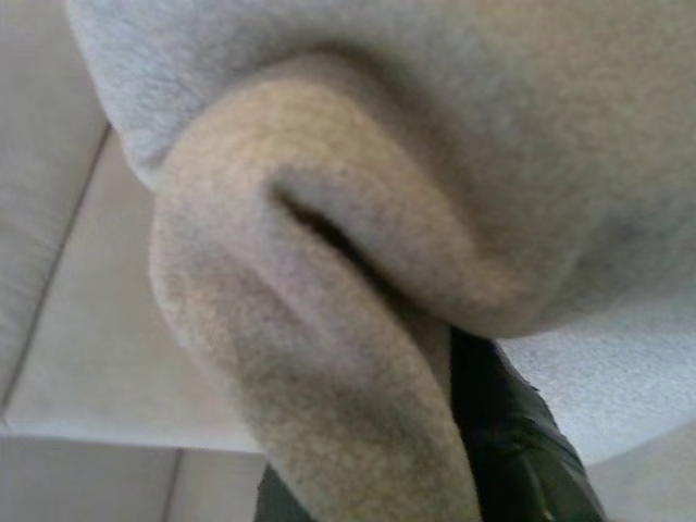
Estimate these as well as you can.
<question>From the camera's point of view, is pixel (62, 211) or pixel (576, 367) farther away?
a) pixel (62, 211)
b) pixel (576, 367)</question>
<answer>a</answer>
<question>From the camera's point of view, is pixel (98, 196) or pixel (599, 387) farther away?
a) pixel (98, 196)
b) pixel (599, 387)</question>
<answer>a</answer>
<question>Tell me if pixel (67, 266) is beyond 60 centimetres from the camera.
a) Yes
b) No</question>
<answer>b</answer>
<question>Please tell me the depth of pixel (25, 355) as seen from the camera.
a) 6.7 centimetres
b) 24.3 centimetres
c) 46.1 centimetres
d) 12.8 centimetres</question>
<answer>c</answer>
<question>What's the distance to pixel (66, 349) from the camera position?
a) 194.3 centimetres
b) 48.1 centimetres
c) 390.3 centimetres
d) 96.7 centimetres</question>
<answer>b</answer>
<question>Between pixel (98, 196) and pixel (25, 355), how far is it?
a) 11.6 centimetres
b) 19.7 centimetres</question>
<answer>b</answer>
